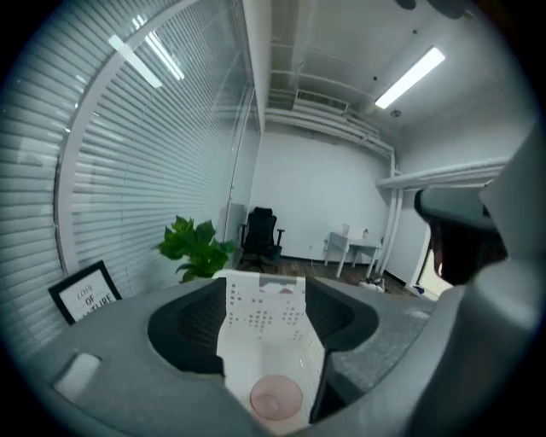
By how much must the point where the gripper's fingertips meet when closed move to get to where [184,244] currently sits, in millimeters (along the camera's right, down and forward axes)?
(-274, 28, 230)

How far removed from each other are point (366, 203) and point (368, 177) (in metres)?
0.630

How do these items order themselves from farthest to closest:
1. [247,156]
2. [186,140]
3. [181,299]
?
[247,156]
[186,140]
[181,299]

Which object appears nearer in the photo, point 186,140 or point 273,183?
point 186,140

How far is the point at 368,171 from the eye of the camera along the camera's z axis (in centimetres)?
251.1

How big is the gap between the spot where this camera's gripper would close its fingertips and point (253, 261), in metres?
2.143

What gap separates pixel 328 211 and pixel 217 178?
2304 millimetres

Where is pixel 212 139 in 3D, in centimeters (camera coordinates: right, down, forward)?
(-36.3, -46.5, 65.5)

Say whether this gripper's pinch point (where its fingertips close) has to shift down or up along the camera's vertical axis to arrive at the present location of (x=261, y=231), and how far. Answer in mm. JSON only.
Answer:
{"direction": "down", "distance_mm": 201}

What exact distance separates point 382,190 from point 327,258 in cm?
215.1

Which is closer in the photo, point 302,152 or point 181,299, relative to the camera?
point 181,299

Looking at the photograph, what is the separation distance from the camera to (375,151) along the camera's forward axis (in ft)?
8.129

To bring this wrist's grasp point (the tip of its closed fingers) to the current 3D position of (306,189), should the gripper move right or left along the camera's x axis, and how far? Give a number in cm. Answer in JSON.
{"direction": "right", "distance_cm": 67.2}

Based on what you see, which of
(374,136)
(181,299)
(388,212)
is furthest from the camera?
(388,212)

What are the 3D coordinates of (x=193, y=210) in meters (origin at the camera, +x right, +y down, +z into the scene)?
(-0.426, -0.039, 0.624)

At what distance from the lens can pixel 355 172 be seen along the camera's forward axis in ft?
8.229

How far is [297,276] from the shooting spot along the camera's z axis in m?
2.029

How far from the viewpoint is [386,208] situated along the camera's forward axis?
2.594 meters

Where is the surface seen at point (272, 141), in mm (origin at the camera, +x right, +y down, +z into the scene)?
(-10, -1585, 2438)

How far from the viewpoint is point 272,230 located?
7.622ft

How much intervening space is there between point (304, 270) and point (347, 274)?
0.873 meters

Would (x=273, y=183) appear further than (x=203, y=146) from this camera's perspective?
Yes

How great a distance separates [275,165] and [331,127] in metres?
1.327

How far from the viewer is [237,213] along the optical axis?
1.603 metres

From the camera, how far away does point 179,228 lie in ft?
1.178

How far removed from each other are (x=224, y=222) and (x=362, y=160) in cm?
315.9

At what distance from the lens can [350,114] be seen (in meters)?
1.911
